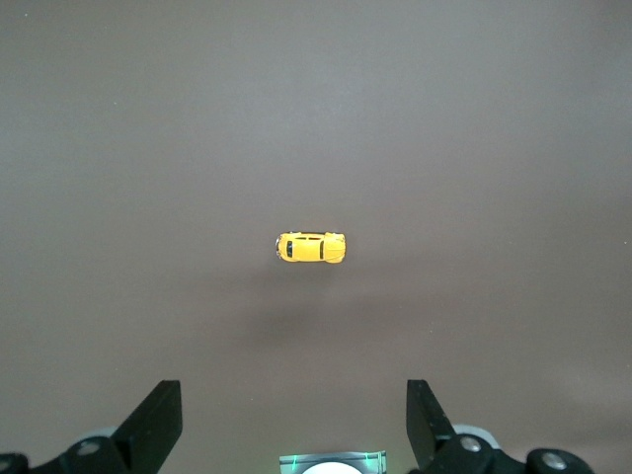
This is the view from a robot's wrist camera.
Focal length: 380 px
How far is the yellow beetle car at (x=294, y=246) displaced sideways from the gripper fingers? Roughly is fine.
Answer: 3 centimeters to the left.
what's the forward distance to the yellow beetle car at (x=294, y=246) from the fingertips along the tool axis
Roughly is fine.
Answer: 43 centimeters.
